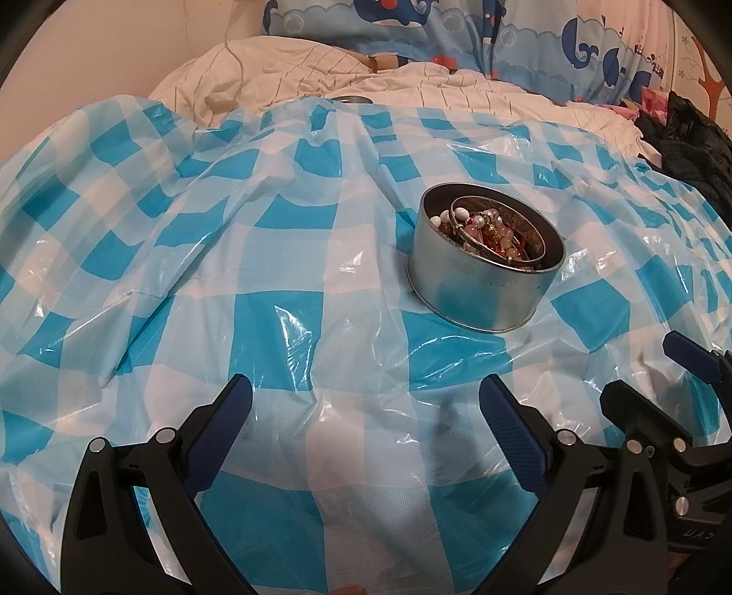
- Estimate the distance that separates the spot at pixel [590, 172] and the spot at pixel [540, 380].
Options: 399 millimeters | 281 millimeters | 565 millimeters
- 399 millimeters
- Give me the depth of the spot at pixel [540, 380].
Options: 191 millimeters | 128 millimeters
- 128 millimeters
- Which of the spot at pixel [436, 472] and the spot at pixel [552, 492] is the camera farther from?
Options: the spot at pixel [552, 492] | the spot at pixel [436, 472]
- the spot at pixel [436, 472]
